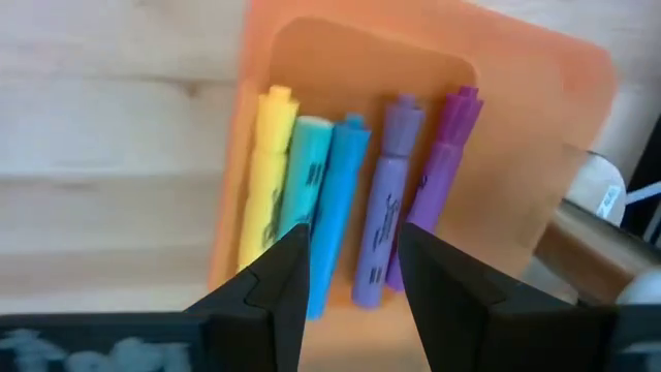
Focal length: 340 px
camera distance difference the surface at (657, 237) vs the surface at (615, 45) (centimeters): 3.9
the surface at (621, 24) z-depth (centimeters): 17.0
depth at the surface at (238, 106) (centimeters): 16.0
depth reading for the surface at (364, 58) (centimeters): 16.0
the surface at (230, 216) observed depth (centimeters): 18.2
range to the surface at (81, 186) (centimeters): 16.3
